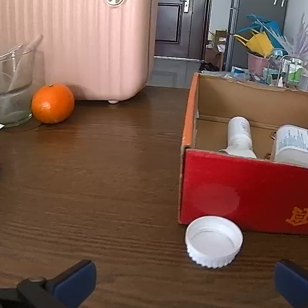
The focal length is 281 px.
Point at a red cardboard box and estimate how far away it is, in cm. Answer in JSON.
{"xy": [301, 202], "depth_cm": 20.2}
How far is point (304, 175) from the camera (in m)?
0.186
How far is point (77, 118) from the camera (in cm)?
38.3
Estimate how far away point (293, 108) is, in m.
0.380
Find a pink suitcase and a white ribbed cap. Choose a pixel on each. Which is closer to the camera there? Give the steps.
Pink suitcase: pixel (72, 30), depth ~ 33.9 cm
White ribbed cap: pixel (214, 240), depth ~ 20.1 cm
Comparison: 20.1 < 33.9
Answer: white ribbed cap
